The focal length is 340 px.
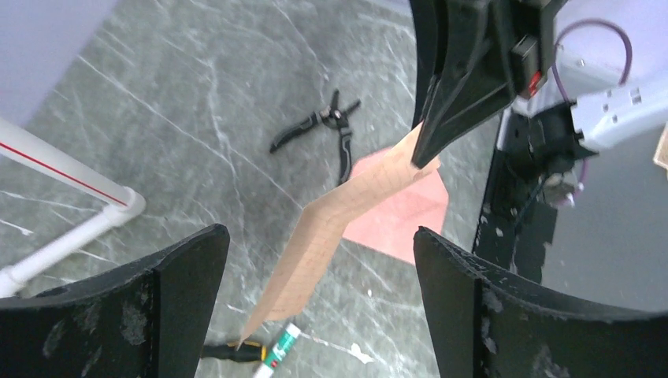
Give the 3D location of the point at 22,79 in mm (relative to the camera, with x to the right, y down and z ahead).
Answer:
(-448, -161, 485)

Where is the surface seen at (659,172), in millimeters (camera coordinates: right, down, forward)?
(600, -34, 619)

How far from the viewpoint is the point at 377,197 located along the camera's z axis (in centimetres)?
26.0

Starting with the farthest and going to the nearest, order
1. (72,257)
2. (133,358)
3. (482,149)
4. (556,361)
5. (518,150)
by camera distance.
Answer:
(482,149)
(518,150)
(72,257)
(133,358)
(556,361)

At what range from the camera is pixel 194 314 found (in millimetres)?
115

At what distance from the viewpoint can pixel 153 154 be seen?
1.704ft

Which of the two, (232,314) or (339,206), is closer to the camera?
(339,206)

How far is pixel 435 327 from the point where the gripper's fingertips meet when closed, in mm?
60

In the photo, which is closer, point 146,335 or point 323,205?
point 146,335

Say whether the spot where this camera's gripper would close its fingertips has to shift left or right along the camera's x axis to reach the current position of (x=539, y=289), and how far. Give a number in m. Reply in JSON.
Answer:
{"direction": "right", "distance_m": 0.056}

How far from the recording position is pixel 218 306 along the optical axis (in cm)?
46.7

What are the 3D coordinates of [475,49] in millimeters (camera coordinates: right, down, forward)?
(77, -76, 182)

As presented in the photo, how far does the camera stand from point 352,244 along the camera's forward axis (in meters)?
0.514

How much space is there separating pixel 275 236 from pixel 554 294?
17.73 inches

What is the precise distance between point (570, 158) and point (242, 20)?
57.6 cm

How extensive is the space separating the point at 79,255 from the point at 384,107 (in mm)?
514

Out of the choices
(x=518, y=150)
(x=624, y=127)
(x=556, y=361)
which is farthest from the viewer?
(x=518, y=150)

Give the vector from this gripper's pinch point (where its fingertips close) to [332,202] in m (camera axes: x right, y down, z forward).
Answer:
(0.005, -0.009, 0.097)

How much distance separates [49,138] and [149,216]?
200mm

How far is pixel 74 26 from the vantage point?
0.533 metres

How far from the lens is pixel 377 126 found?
1.900ft

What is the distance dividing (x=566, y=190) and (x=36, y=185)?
2.728 ft

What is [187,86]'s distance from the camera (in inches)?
22.04

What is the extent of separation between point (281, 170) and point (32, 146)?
30.9 cm

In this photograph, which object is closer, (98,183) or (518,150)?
(98,183)

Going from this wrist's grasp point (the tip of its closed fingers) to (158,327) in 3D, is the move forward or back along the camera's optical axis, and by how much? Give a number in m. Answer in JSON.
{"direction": "back", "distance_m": 0.058}

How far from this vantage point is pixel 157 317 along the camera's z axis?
0.091 m
